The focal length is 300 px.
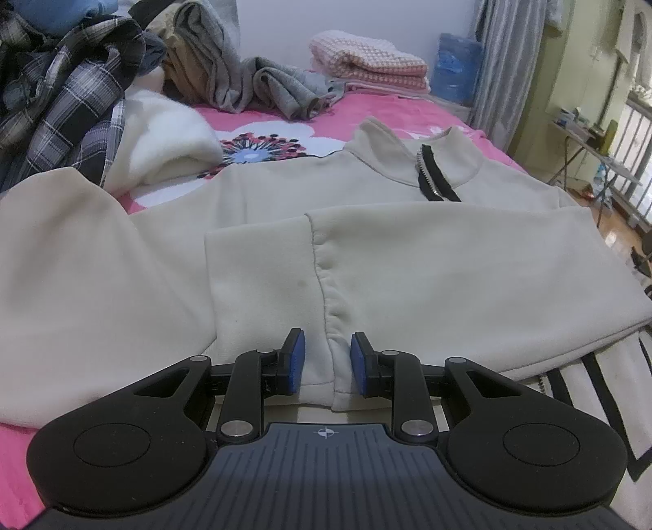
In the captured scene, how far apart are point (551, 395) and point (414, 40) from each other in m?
1.790

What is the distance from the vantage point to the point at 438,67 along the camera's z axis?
4.403 feet

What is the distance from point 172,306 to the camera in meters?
0.159

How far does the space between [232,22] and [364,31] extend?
1.167m

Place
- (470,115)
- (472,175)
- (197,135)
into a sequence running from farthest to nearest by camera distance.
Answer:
(470,115), (472,175), (197,135)

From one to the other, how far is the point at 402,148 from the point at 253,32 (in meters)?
1.421

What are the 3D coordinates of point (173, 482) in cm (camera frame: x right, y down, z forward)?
(-2.9, 4.0, 4.2)

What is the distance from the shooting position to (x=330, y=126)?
15.81 inches

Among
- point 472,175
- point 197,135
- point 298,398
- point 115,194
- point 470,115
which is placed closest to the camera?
point 298,398

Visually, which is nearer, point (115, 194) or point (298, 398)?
point (298, 398)

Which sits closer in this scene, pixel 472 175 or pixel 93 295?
pixel 93 295

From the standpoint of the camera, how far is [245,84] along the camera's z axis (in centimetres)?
39.8

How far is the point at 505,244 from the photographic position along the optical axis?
23.1 cm

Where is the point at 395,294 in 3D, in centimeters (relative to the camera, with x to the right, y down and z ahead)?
(4.2, 1.6, 18.6)

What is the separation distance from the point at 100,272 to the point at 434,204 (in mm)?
255

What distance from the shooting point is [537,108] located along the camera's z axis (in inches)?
52.34

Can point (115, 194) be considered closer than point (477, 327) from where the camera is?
No

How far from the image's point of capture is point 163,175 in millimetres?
258

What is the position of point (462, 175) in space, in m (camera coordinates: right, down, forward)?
(0.154, -0.107, 0.312)

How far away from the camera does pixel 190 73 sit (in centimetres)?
38.8

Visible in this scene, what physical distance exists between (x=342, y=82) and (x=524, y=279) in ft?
1.677

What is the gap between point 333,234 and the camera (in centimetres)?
20.5

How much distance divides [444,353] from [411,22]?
1778mm
